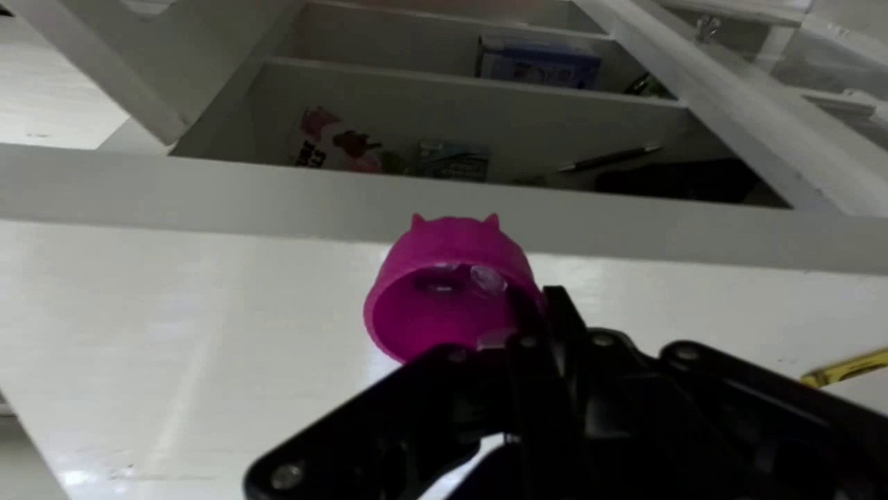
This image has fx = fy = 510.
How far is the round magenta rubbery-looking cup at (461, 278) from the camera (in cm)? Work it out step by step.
Physical size ≈ 5.2 cm
Endpoints: (366, 297), (529, 266)
Size in the image = √((529 - 366)² + (297 - 266)²) = 166 px
Depth = focal length × physical size / size in the image = 510 × 5.2 / 166 = 16.0 cm
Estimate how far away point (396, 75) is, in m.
0.592
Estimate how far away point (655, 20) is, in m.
0.825
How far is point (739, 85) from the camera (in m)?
0.602
